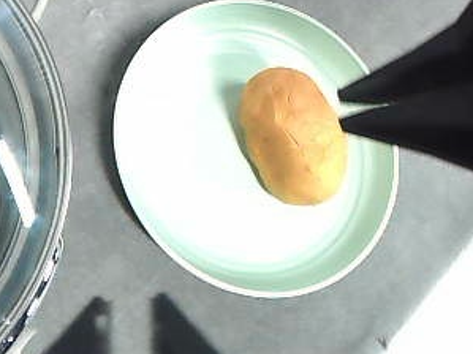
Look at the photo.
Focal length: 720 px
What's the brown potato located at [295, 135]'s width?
61 mm.
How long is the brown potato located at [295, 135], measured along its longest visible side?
93 mm.
